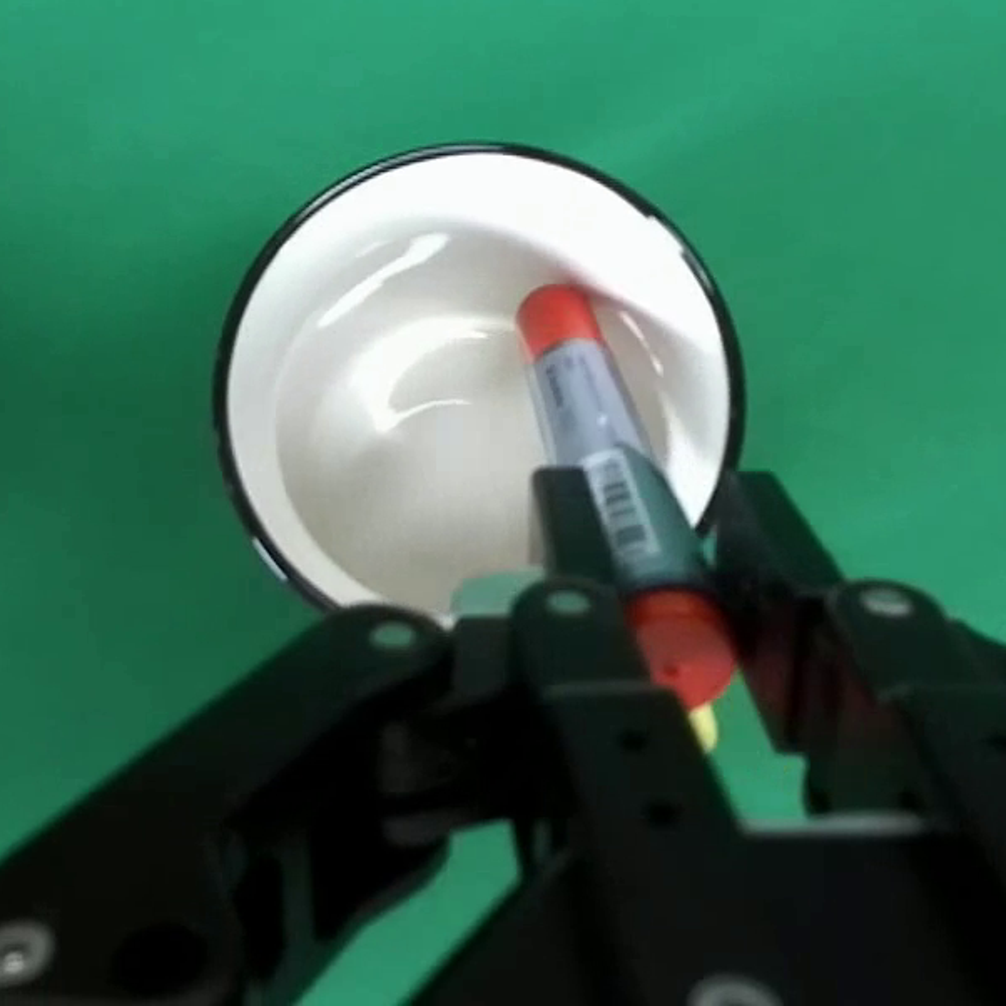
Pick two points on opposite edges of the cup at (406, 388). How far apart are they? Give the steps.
Actual size ≈ 9.3 cm
Opposite edges: (222, 455), (703, 281)
Apparent size = √((703 - 222)² + (455 - 281)²) = 512 px
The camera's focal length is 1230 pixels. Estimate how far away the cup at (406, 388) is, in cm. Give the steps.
Distance = focal length · actual size / apparent size = 1230 · 9.3 / 512 = 22.3 cm
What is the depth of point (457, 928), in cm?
28.0
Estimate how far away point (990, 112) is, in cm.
32.7
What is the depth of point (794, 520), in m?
0.15
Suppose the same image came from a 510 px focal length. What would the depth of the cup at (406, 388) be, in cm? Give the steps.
Distance = focal length · actual size / apparent size = 510 · 9.3 / 512 = 9.3 cm
